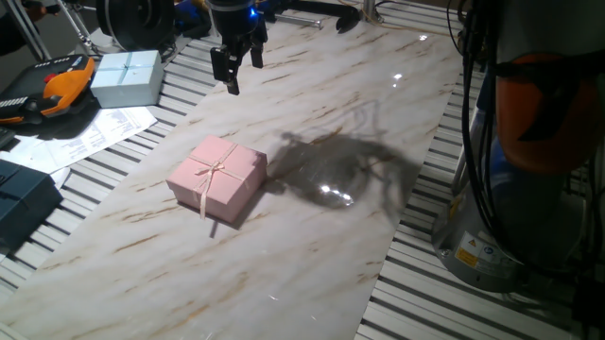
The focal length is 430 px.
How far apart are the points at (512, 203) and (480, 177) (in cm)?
6.3
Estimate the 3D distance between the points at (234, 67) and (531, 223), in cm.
54.5
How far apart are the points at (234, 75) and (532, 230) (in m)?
0.551
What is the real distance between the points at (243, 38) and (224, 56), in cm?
6.2
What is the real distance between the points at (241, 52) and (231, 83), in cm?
5.9
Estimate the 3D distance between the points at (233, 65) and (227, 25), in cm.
7.5
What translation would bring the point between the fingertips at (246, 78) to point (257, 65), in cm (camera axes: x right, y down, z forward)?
2.0, -3.1, 2.3
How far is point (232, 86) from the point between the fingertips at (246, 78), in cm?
6.0
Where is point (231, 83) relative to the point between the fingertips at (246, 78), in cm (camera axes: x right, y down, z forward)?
-2.0, 2.0, -5.7
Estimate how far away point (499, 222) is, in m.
0.673
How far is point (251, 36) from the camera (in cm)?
77.2
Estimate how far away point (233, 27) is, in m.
0.717
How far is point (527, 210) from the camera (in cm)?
65.2
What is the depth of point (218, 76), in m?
0.760
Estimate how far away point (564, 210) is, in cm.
66.0
